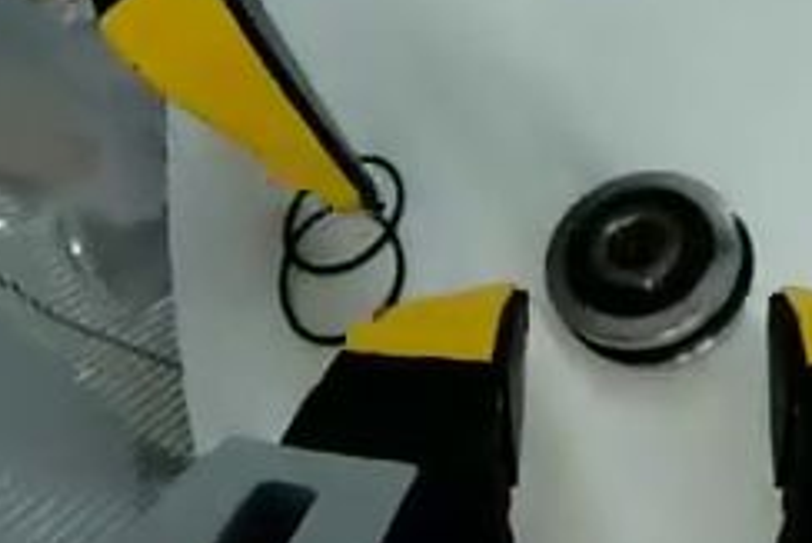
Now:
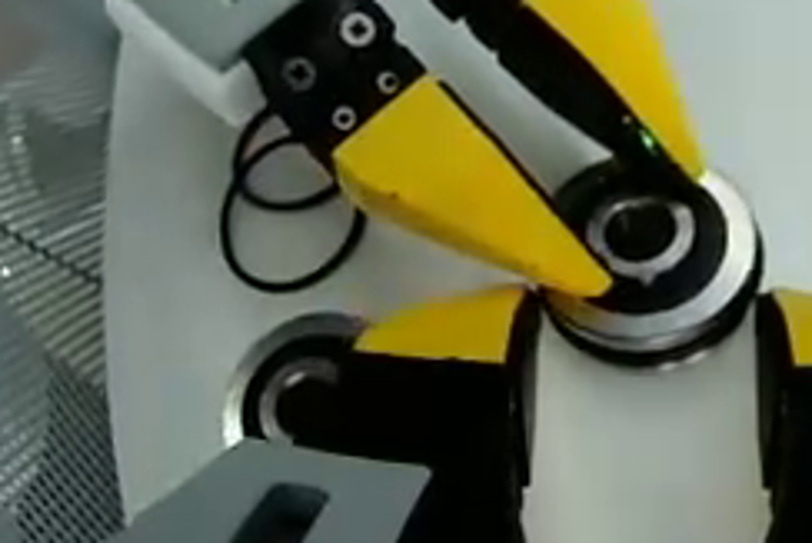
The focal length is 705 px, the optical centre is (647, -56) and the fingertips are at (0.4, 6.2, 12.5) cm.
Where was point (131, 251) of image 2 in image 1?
[200, 326]
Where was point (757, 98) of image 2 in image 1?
[747, 102]
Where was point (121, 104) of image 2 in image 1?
[176, 194]
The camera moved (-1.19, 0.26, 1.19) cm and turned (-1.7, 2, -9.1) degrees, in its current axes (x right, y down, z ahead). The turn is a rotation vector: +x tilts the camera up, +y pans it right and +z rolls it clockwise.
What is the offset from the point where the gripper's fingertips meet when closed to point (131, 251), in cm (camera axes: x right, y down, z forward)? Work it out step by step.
In image 1: (200, 326)
Lens distortion: too large to triangulate
Depth by eye ~ 13.7 cm
Right of the camera ~ -13.7 cm
Down from the camera ~ 8.1 cm
From the fingertips = (right, down, depth) - fingertips = (-13.7, 8.1, 13.7) - (0.4, 6.2, 12.5) = (-14.1, 1.9, 1.2) cm
Between the fingers? no
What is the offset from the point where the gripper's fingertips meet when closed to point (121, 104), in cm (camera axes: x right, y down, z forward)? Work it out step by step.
In image 1: (176, 194)
Lens distortion: too large to triangulate
Depth by eye ~ 18.3 cm
Right of the camera ~ -17.6 cm
Down from the camera ~ 5.3 cm
From the fingertips = (right, down, depth) - fingertips = (-17.6, 5.3, 18.3) - (0.4, 6.2, 12.5) = (-18.0, -0.9, 5.8) cm
Between the fingers? no
